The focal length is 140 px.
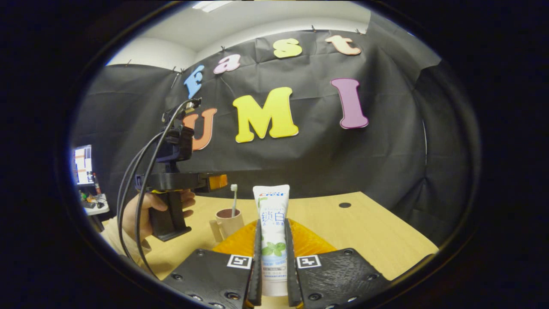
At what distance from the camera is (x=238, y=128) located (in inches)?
31.13

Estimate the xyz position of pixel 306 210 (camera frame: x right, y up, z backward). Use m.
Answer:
(0.127, -0.248, -0.515)

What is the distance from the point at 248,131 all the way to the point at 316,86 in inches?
19.03

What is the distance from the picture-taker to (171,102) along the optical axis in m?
1.02

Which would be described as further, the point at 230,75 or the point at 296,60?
the point at 230,75

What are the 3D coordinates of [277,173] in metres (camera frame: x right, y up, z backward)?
(0.007, -0.094, -0.712)

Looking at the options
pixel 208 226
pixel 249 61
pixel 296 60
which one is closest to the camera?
pixel 208 226

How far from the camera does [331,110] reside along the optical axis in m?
0.60

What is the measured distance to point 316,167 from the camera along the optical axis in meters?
0.66

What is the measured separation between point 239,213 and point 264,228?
28.2 cm

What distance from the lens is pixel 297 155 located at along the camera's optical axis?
68.2 cm

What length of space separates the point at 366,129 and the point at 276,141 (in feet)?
1.54

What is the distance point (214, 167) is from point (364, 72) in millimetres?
1122

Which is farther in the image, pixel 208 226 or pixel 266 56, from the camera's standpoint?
pixel 266 56

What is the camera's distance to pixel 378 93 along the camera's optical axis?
1.580ft

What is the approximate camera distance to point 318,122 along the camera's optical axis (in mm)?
638

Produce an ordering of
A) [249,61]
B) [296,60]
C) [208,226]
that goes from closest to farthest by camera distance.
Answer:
[208,226] < [296,60] < [249,61]

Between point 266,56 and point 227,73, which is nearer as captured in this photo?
point 266,56

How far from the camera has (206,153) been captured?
0.85 metres

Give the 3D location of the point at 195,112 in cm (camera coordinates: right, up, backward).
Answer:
(-65.4, 42.1, -92.0)

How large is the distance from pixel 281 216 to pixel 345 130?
60.7 cm

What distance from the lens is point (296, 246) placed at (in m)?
0.08

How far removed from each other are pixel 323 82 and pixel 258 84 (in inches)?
15.79
